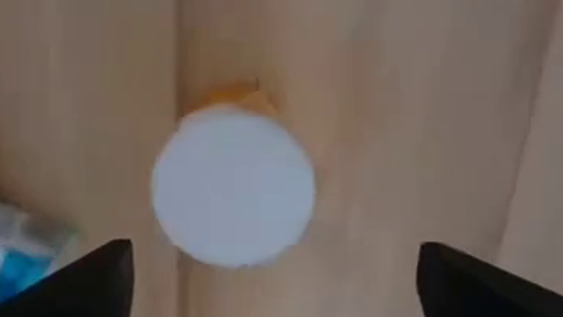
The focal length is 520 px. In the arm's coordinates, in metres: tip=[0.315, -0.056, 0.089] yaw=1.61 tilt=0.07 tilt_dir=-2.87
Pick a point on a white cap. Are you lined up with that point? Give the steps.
White cap: at (232, 172)
Going straight down, the gripper lands at: (278, 216)
Error right in the image ~ -0.013 m
Error up in the image ~ 0.013 m
Image right, in the arm's axes = (cos(yaw), sin(yaw)) = (cos(1.61), sin(1.61)) = (-0.039, 0.999)
Image up, in the arm's axes = (-sin(yaw), cos(yaw)) = (-0.999, -0.039)
Move = error right * image right + error up * image up = -0.013 * (-0.039, 0.999) + 0.013 * (-0.999, -0.039) = (-0.012, -0.013) m
New position = tip + move = (0.315, -0.056) + (-0.012, -0.013) = (0.303, -0.069) m
Length of the move = sqrt((-0.012)**2 + (-0.013)**2) = 0.018 m
Lined up (within 0.02 m)? 0.018 < 0.02, so yes
